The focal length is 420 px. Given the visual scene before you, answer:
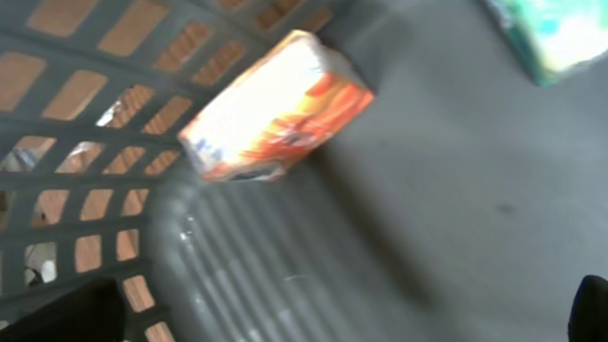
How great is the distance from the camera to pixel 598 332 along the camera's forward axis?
77mm

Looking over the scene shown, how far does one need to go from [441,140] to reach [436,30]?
50mm

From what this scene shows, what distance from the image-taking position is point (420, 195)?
0.631 ft

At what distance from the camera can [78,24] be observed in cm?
12.8

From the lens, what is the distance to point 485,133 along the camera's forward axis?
178 mm

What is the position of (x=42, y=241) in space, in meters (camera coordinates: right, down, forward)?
(-0.120, 0.032, 0.198)

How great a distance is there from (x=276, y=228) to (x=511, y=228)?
0.115 metres

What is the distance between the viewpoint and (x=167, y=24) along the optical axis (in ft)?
0.481

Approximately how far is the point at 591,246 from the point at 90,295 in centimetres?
17.7

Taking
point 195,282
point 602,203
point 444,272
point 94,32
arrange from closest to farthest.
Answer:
point 94,32 < point 602,203 < point 444,272 < point 195,282

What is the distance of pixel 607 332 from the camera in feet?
0.245

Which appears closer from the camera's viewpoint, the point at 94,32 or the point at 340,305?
the point at 94,32

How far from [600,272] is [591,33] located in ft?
0.306

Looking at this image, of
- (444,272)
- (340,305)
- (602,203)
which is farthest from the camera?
(340,305)

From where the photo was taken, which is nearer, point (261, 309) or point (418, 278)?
point (418, 278)

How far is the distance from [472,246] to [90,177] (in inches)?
7.04

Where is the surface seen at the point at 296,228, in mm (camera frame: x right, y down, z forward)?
(-3, 30, 220)

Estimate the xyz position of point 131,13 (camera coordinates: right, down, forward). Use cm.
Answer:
(-5.6, -5.1, 13.5)

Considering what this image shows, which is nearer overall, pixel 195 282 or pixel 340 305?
pixel 340 305

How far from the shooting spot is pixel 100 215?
8.64 inches

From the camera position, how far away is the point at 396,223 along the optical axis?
7.77 inches

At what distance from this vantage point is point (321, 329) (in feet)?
0.708

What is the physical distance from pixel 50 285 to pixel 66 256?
0.56 inches
